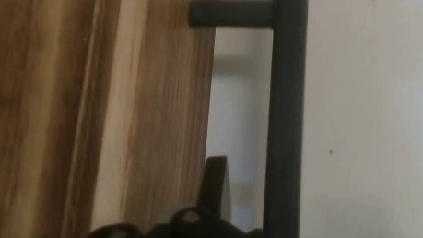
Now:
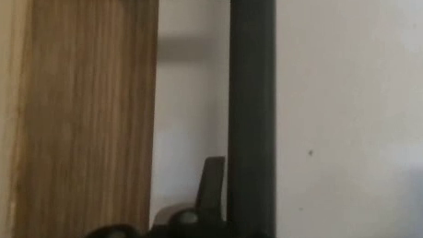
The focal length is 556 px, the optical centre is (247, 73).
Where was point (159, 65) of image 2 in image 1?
[214, 77]
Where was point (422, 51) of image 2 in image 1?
[422, 77]
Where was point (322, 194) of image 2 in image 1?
[337, 185]
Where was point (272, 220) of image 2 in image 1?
[296, 193]
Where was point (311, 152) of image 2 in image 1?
[331, 151]
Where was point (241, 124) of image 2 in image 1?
[277, 122]
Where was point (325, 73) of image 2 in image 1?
[344, 91]
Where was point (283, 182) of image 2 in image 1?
[306, 175]
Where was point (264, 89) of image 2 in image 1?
[295, 98]
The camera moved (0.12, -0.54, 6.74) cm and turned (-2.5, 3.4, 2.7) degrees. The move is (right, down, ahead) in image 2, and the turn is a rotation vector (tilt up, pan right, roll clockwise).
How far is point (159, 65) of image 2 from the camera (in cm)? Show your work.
Same point in image 1: (214, 77)
Lens distortion: small
With the camera's turn undone = (214, 77) rotated by (2.5, -3.4, -2.7) degrees = (180, 55)
Shift in x = 180 - 159 = 21 px
Pixels from centre = 180 - 247 = -67 px
Depth = (focal length · move right - pixels from centre · move ahead) / shift = (556 · 0.12 - (-67) · 6.74) / 21 = (66.72 - (-451.58)) / 21 = 518.3 / 21 = 24.7 cm
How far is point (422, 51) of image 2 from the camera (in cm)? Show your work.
Same point in image 1: (422, 77)
Lens distortion: small
With the camera's turn undone = (422, 77) rotated by (2.5, -3.4, -2.7) degrees = (386, 46)
Shift in x = 386 - 422 = -36 px
Pixels from centre = 386 - 247 = 139 px
Depth = (focal length · move right - pixels from centre · move ahead) / shift = (556 · 0.12 - 139 · 6.74) / (-36) = (66.72 - 936.86) / (-36) = -870.14 / (-36) = 24.2 cm
